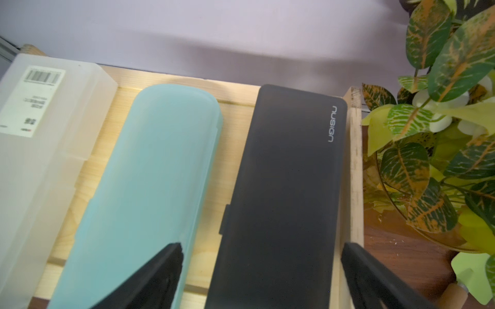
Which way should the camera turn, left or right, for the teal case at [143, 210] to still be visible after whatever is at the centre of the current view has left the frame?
left

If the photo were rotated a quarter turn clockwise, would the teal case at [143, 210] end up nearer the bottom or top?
top

